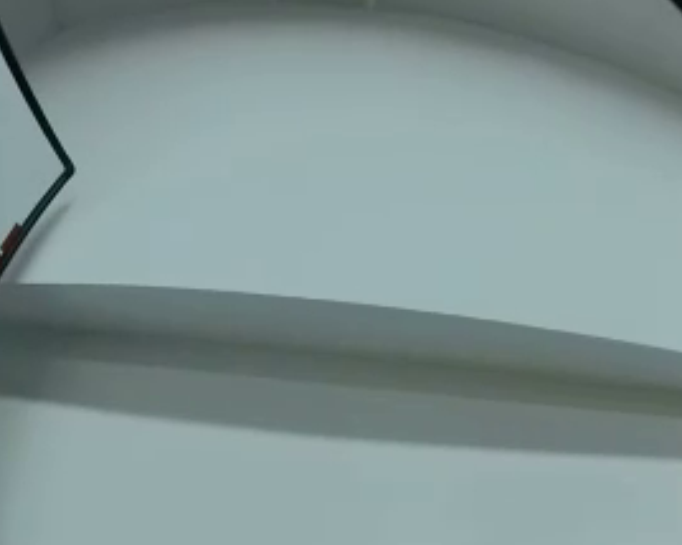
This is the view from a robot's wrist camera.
1. When you look at this picture and think about how far things are from the camera, which would you say is nearer, the point at [333, 259] or the point at [292, 59]? Reply in plain English.
Between the point at [292, 59] and the point at [333, 259], the nearer to the camera turns out to be the point at [333, 259].
2. what is distance of the point at [181, 130] to the camera
Reply in plain English.
The point at [181, 130] sits 35.8 inches from the camera.
3. In this image, is the point at [607, 363] over 13 inches away from the camera?
Yes.
4. Which object lies further away from the lens, the point at [614, 495] or the point at [675, 211]? Reply in plain English.
Looking at the point at [614, 495] and the point at [675, 211], the one further back is the point at [675, 211].
5. What's the 3D distance the point at [335, 95] to the point at [675, 211]? Reply in plain English.
The real-world distance between the point at [335, 95] and the point at [675, 211] is approximately 34.4 inches.
6. How much distance separates the camera from the point at [335, 95]? Reply in plain English.
The camera is separated from the point at [335, 95] by 38.9 inches.
7. How far is the point at [614, 495] from the point at [607, 363]? Reply in plain English.
The segment joining the point at [614, 495] and the point at [607, 363] has a length of 9.3 inches.
